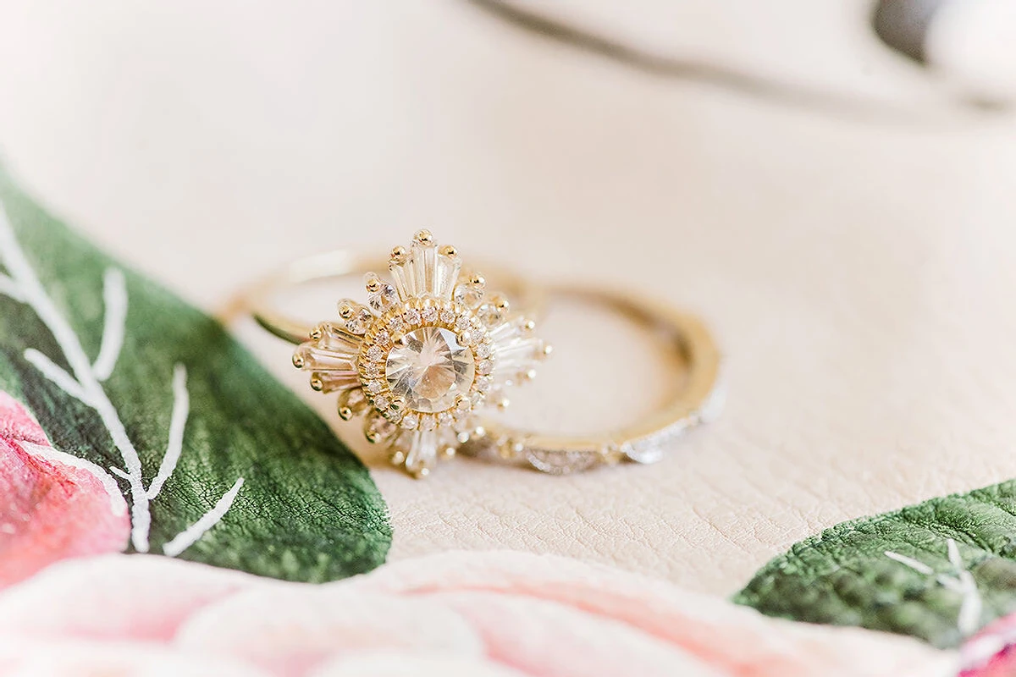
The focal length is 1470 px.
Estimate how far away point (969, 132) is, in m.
0.137
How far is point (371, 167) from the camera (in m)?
0.136
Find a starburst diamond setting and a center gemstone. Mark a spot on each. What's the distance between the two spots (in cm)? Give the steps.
Starburst diamond setting: at (421, 355), depth ≈ 10.3 cm
Center gemstone: at (430, 370), depth ≈ 10.3 cm
Gap in the image plane ≈ 0.1 cm
Depth gap = 10.3 − 10.3 = 0.0 cm
Total distance = √(gap in the image plane² + depth gap²) = √(0.1² + 0.0²) = 0.1 cm
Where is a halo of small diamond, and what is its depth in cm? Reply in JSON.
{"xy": [415, 321], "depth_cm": 10.2}
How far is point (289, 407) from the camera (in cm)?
10.9
